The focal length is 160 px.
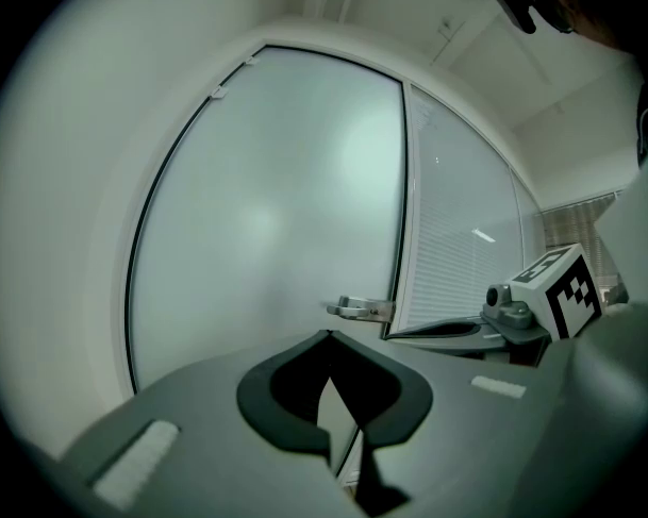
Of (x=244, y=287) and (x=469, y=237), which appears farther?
(x=469, y=237)

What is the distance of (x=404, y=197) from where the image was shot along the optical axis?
518mm

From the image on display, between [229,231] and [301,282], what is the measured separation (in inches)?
9.98

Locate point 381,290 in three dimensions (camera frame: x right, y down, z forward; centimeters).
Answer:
(18.1, 10.1, 48.5)

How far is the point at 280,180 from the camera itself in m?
0.448

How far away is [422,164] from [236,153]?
699 mm

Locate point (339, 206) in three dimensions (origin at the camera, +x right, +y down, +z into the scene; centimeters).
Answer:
(4.9, -16.1, 47.8)

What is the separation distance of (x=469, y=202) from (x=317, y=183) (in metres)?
0.755

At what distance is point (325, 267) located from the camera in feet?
1.524

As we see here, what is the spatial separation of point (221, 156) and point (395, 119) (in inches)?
28.56

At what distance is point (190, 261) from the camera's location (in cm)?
38.3

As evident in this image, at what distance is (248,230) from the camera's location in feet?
1.401

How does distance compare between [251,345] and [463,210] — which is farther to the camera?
[463,210]

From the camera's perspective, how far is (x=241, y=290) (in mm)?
414

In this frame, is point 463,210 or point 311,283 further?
point 463,210

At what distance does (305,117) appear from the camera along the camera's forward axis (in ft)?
1.565

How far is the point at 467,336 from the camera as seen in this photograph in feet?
0.316

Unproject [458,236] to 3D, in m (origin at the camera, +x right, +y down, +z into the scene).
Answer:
(0.572, -0.095, 0.562)

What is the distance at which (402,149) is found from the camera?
542 mm

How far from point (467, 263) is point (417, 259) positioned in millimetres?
327

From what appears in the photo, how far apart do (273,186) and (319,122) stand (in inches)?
12.48
